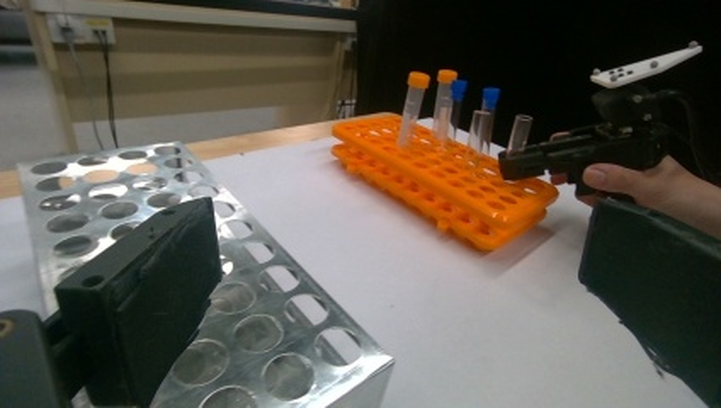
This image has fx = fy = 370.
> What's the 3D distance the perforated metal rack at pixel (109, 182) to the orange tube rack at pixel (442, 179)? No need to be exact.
About 11 inches
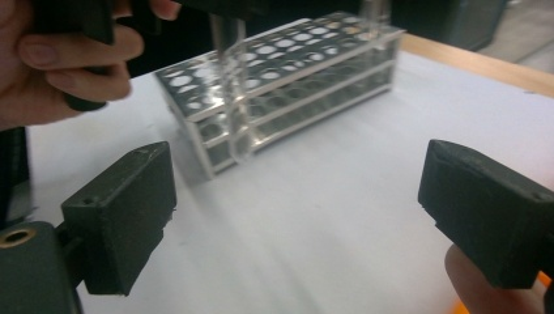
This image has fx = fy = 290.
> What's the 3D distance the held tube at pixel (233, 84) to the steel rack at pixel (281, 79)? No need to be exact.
About 4 inches
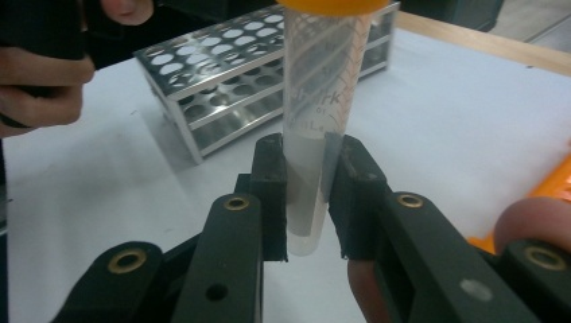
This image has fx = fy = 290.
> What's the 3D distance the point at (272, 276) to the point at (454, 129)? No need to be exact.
About 8 inches
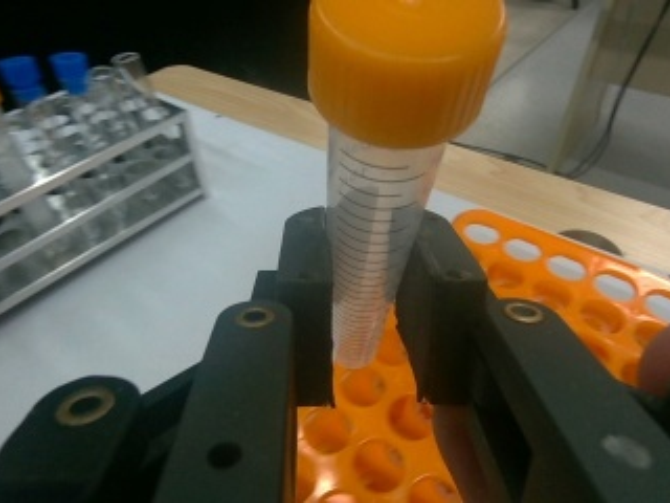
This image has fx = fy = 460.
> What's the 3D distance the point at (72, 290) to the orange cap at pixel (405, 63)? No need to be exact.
About 12 inches
